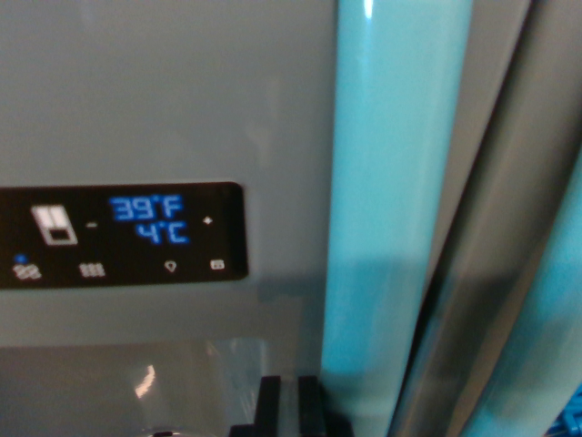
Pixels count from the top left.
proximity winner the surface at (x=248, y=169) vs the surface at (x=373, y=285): The surface at (x=373, y=285).
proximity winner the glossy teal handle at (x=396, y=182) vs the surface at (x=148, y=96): The glossy teal handle at (x=396, y=182).
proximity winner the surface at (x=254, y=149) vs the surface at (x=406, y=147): The surface at (x=406, y=147).
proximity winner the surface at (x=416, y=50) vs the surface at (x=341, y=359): The surface at (x=416, y=50).
